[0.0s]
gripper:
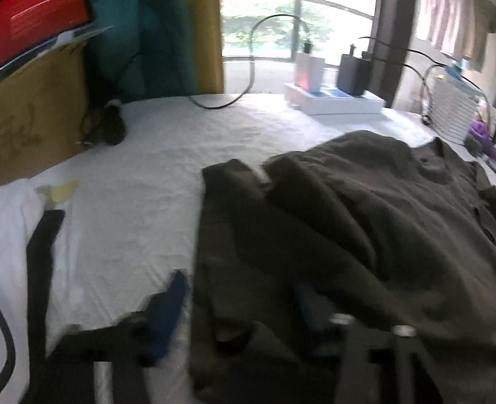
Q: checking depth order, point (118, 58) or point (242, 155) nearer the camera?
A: Point (242, 155).
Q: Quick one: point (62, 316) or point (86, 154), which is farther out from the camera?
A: Point (86, 154).
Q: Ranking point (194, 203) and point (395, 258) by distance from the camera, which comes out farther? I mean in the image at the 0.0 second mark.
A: Point (194, 203).
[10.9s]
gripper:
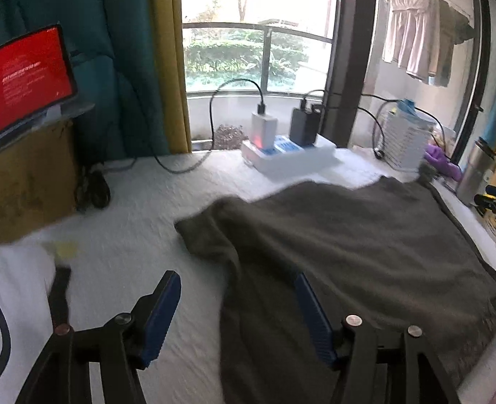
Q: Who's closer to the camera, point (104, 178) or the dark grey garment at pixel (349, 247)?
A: The dark grey garment at pixel (349, 247).
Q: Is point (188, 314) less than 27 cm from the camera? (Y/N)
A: Y.
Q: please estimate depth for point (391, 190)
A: About 34.4 cm.
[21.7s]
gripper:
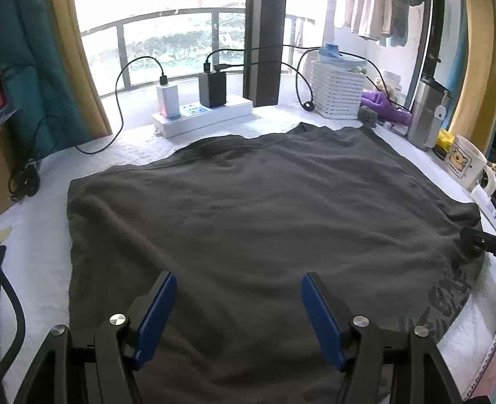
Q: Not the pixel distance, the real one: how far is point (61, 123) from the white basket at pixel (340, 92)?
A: About 55.8 cm.
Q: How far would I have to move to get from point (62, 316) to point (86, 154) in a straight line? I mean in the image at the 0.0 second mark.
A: About 18.6 cm.
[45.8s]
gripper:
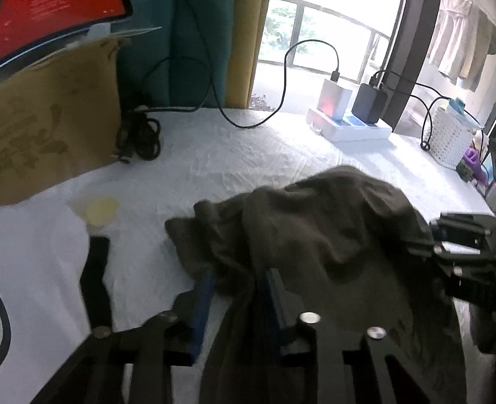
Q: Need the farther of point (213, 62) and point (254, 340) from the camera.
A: Point (213, 62).
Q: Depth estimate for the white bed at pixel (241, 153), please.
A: About 25.1 cm.
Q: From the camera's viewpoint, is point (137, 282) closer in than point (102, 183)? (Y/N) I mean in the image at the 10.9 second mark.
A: Y.
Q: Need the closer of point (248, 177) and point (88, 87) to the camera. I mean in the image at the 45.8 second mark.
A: Point (88, 87).
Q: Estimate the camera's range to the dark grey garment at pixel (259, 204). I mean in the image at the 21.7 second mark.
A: About 23.1 cm.
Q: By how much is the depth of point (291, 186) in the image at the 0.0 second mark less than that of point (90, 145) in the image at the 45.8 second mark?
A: 5.1 cm.
